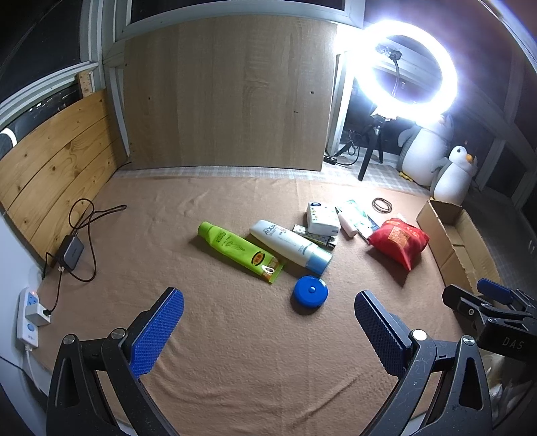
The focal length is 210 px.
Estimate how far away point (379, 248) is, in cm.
34.2
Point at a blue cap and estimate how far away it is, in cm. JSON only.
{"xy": [310, 292], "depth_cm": 28.3}
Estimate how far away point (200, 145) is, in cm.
48.2
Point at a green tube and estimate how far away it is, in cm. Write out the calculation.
Position in the image: (232, 246)
Edges: (199, 225), (278, 273)
Apparent size = √((278 − 199)² + (273 − 225)²) = 92 px
True size ≈ 15.5 cm
Depth = focal length × true size ÷ apparent size = 210 × 15.5 ÷ 92 = 35.4 cm
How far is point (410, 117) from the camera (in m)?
0.383
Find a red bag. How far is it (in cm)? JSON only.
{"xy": [401, 241], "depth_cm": 31.6}
